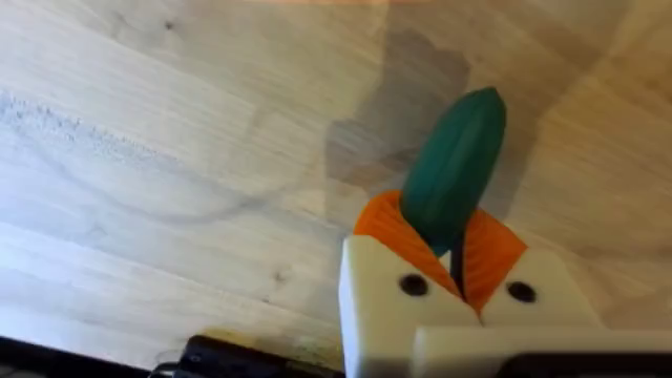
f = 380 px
Q: Estimate the camera's range to the table at <158, 158>. Round it.
A: approximately 0.21 m
Q: what is distance of the spot at <404, 111> to the camera
Round it.
A: approximately 0.19 m
Q: which one closer to camera, the spot at <228, 158> or the spot at <563, 69>?
A: the spot at <563, 69>
Q: Out of the spot at <51, 182> and the spot at <428, 99>, which is closer in?
A: the spot at <428, 99>
Q: What is the distance between the camera and the spot at <238, 150>? Round it.
A: approximately 0.20 m
Q: I'd like to know the distance between the table at <158, 158> and the spot at <238, 150>. Round it.
A: approximately 0.04 m
Q: Tell me if the spot at <203, 185> is nearer to the camera than 0.5 m. Yes or no?
A: yes
